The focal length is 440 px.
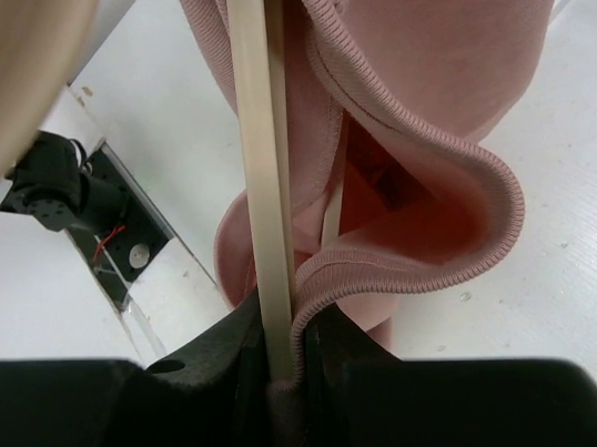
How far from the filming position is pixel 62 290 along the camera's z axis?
574mm

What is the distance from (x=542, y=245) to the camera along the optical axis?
0.338 metres

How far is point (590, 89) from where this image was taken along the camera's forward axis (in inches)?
13.72

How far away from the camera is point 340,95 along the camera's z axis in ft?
0.303

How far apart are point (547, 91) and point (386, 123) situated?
34.7cm

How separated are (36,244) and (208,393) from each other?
68.2 cm

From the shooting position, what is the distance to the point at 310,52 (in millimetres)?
90

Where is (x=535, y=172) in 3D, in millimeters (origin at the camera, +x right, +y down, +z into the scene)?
(194, -42, 352)

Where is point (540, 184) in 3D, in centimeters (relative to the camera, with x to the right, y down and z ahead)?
(19.6, -3.2, 34.8)

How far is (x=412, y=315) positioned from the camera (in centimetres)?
36.9

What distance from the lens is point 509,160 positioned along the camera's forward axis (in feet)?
1.189

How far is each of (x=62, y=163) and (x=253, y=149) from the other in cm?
43.7

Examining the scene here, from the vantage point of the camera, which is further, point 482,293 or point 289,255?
point 482,293

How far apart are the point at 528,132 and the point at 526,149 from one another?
0.015 meters

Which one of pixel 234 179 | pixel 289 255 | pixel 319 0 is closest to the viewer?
pixel 319 0

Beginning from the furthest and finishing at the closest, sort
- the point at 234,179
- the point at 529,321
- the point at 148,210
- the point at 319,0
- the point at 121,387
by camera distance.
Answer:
the point at 148,210
the point at 234,179
the point at 529,321
the point at 319,0
the point at 121,387

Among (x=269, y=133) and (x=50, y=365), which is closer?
(x=50, y=365)

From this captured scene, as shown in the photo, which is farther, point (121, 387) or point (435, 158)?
point (435, 158)

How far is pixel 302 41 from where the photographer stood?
9.0cm

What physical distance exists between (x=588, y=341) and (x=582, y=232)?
81 mm

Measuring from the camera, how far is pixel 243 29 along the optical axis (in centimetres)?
8.0

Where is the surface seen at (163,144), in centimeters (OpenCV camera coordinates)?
(-17.0, -9.9, 55.5)
